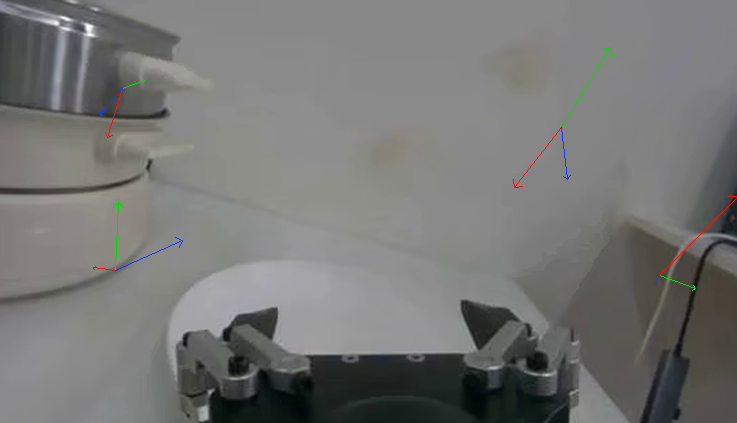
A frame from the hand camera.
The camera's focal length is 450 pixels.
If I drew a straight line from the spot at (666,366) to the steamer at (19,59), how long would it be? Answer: 66.4 centimetres.
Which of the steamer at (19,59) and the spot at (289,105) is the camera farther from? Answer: The spot at (289,105).
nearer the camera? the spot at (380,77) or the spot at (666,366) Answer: The spot at (666,366).
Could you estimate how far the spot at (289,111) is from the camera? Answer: 69.0 centimetres.
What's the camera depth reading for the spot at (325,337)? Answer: 39.9 centimetres.
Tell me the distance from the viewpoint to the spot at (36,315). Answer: 32.5 centimetres.
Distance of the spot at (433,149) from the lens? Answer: 69.9 centimetres.
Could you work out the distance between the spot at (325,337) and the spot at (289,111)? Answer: 40.1 centimetres.
